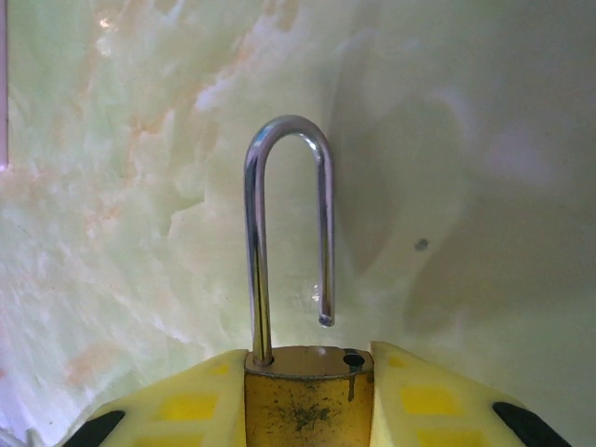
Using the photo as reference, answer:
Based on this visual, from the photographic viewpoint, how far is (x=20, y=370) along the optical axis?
0.303 meters

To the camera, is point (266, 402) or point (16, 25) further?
point (16, 25)

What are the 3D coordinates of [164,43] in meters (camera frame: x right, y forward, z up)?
(-0.039, 0.102, 0.051)

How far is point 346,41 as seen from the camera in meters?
0.075

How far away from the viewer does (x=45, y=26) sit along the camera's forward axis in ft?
0.422

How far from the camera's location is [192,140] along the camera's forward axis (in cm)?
10.8

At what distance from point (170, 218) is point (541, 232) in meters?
0.108

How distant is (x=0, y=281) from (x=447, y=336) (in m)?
0.300

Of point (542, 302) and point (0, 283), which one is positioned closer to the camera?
point (542, 302)

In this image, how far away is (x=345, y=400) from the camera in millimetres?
70

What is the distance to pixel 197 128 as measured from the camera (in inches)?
4.14

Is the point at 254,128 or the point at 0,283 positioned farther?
the point at 0,283

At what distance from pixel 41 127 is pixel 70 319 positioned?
114 millimetres

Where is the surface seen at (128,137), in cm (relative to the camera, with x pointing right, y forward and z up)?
(-5.9, 12.4, 3.0)

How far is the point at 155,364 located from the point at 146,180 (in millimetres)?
93

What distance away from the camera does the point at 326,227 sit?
8.9cm

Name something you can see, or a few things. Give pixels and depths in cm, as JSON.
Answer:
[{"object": "table", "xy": [112, 186], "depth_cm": 13.9}, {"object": "brass padlock", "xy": [307, 403], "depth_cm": 7.0}]

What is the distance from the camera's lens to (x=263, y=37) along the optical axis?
85 millimetres
